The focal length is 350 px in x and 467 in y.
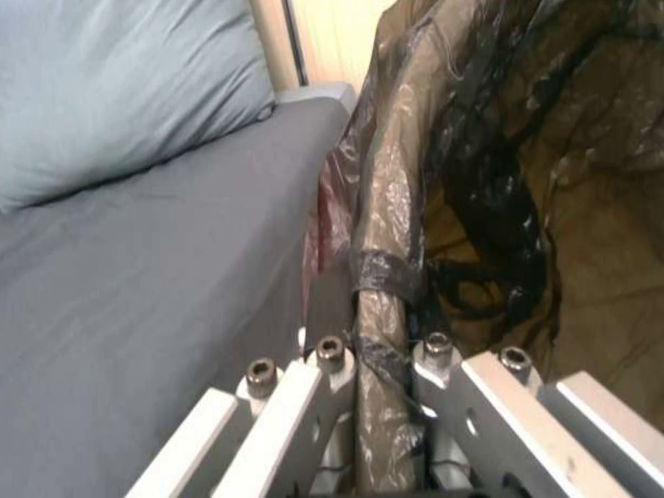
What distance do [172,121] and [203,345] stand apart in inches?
19.08

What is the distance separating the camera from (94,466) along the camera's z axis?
292 millimetres

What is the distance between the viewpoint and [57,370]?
0.380 metres

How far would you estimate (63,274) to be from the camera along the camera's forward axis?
529mm

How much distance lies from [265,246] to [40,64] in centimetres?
66.4

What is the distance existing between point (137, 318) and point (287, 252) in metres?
0.201

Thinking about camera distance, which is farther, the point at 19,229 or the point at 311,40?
the point at 311,40

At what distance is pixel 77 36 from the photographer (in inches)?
29.32

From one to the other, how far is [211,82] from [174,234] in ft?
1.041

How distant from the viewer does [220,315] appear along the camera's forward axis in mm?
400

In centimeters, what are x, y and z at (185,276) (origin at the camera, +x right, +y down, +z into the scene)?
(-18.4, 2.6, 44.5)

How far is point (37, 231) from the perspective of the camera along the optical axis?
0.678 metres

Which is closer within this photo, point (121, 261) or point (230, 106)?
point (121, 261)

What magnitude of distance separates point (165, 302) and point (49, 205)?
1.835 ft

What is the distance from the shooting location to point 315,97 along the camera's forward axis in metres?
0.797

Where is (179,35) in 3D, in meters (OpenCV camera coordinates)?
(-0.314, -0.328, 0.732)

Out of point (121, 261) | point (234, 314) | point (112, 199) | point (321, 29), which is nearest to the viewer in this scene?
point (234, 314)

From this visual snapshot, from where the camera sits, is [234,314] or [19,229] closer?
[234,314]

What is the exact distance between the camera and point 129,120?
725mm

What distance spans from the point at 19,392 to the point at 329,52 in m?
0.762

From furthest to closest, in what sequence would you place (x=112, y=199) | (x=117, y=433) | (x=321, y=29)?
1. (x=321, y=29)
2. (x=112, y=199)
3. (x=117, y=433)

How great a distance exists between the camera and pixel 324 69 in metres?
0.899

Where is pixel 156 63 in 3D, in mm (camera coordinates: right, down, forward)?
(-359, -284, 726)
